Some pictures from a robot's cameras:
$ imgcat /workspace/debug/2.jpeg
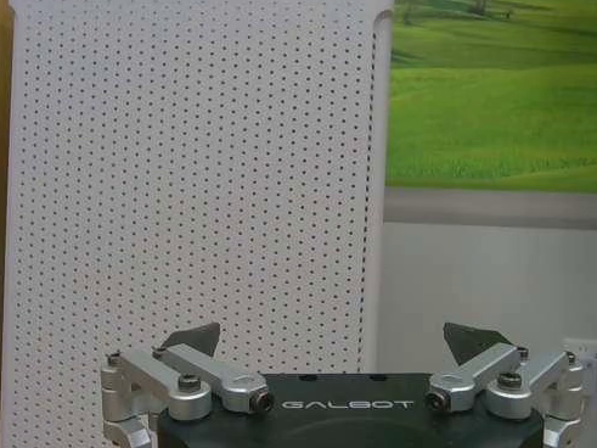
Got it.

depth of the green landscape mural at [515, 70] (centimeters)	109.7
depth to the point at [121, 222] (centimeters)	67.6
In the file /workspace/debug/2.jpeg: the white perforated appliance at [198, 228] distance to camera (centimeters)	66.6
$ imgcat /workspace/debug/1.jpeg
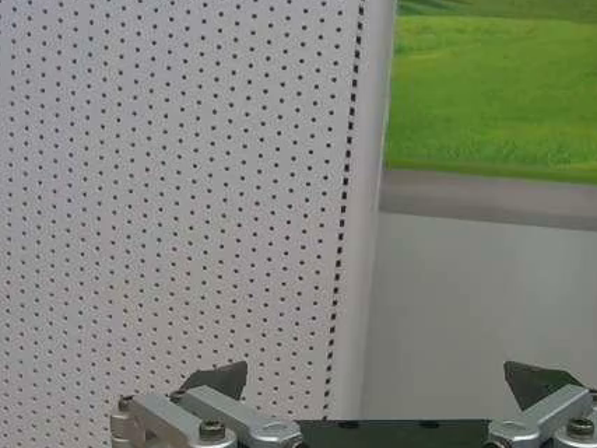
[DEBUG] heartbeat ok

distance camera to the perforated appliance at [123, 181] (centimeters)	58.9
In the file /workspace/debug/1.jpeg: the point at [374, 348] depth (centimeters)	106.3
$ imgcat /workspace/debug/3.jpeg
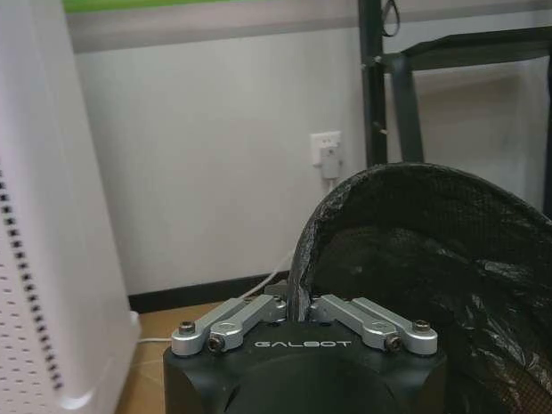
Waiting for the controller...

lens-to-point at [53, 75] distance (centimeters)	50.9
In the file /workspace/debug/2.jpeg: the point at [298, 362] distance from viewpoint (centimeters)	65.6
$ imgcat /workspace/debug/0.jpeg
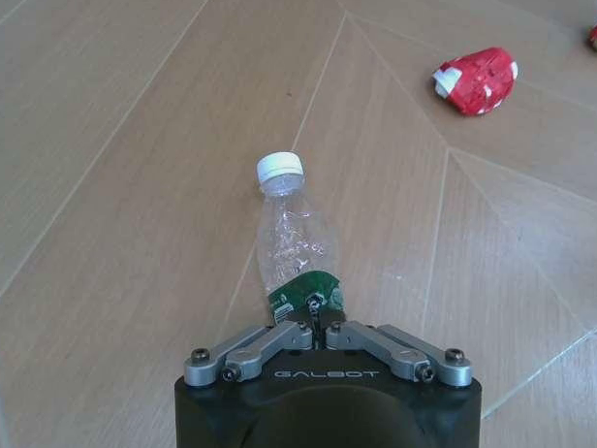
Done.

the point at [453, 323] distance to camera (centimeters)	29.4
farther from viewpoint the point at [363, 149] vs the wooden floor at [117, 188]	point at [363, 149]
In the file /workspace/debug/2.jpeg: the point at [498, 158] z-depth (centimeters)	110.8
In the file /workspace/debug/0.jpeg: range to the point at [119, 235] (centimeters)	27.5
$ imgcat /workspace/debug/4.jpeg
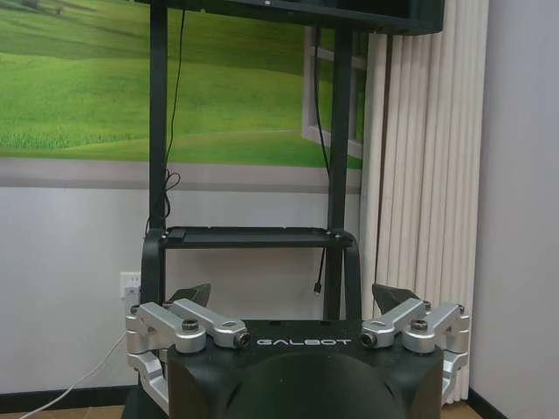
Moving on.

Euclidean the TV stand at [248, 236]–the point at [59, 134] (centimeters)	62.9
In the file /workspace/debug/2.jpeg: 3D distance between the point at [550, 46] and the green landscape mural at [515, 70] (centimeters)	9.4
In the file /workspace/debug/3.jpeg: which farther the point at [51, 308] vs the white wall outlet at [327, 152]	white wall outlet at [327, 152]
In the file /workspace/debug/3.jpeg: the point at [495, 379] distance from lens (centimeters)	25.4
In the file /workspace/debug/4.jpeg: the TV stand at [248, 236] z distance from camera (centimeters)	88.0
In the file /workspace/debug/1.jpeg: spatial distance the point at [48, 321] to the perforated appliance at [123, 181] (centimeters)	17.7
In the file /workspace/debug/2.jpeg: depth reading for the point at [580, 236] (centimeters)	108.9
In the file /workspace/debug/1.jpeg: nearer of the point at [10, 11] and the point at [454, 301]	point at [10, 11]
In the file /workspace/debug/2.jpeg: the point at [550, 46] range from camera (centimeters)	108.5
